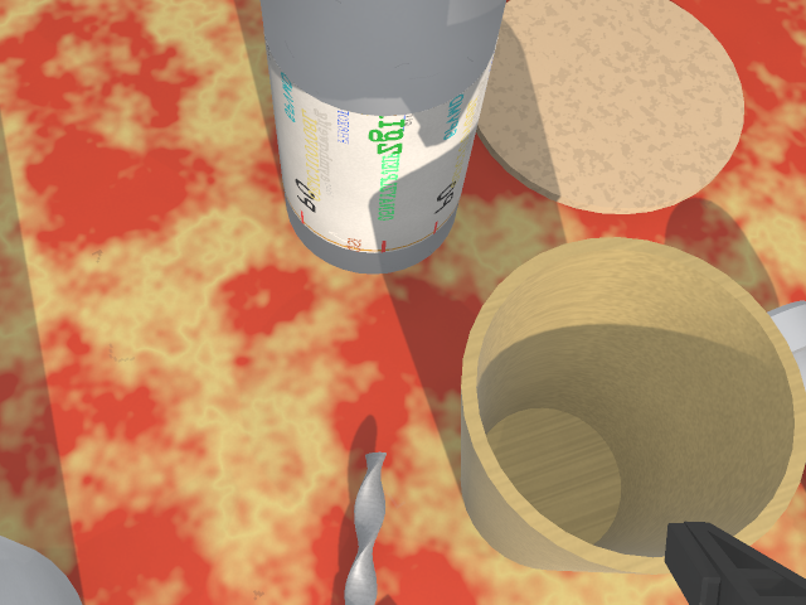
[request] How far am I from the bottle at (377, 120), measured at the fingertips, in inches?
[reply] 4 inches
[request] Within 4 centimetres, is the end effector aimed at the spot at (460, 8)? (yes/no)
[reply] No
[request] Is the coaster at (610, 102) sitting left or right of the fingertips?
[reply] Right
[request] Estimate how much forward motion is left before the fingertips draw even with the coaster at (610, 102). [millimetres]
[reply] 200 millimetres
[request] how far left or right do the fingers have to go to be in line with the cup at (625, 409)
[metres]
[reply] Right: 0.07 metres
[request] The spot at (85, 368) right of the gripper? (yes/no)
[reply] No
